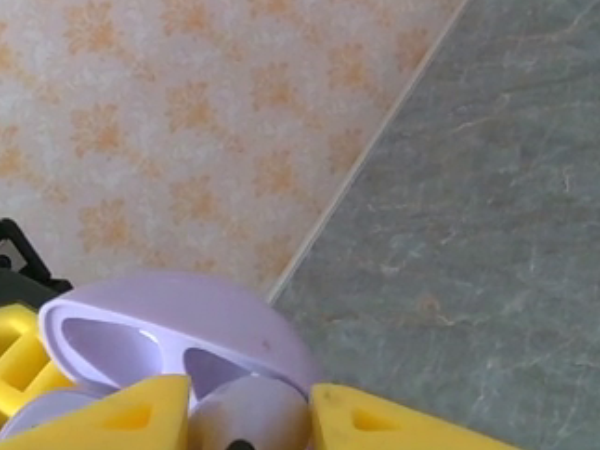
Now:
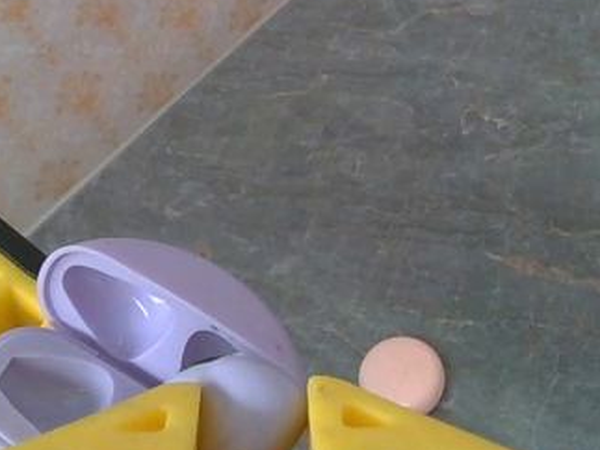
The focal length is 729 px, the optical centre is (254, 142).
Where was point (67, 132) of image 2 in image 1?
[271, 212]
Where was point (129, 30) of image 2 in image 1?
[303, 101]
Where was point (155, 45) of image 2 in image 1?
[331, 108]
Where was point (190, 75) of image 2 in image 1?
[372, 126]
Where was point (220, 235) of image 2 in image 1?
[442, 283]
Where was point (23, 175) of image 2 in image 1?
[241, 262]
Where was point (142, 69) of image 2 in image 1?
[325, 134]
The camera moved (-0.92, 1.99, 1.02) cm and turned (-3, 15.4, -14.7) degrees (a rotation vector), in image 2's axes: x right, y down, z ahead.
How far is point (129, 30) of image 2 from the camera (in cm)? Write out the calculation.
Same point in image 1: (303, 101)
Lens distortion: small
Corrected for the turn = (303, 101) rotated by (3, -15.4, 14.7) degrees = (121, 50)
Disparity in y = 50 - 30 = 20 px
Pixels from centre = 50 - 142 = -92 px
Depth = (focal length * move down - pixels from centre * move ahead) / disparity = (729 * 1.99 - (-92) * 1.02) / 20 = (1450.71 - (-93.84)) / 20 = 1544.55 / 20 = 77.2 cm
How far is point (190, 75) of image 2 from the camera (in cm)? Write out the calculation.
Same point in image 1: (372, 126)
Lens distortion: small
Corrected for the turn = (372, 126) rotated by (3, -15.4, 14.7) degrees = (182, 93)
Disparity in y = 93 - 75 = 18 px
Pixels from centre = 93 - 142 = -49 px
Depth = (focal length * move down - pixels from centre * move ahead) / disparity = (729 * 1.99 - (-49) * 1.02) / 18 = (1450.71 - (-49.98)) / 18 = 1500.69 / 18 = 83.4 cm
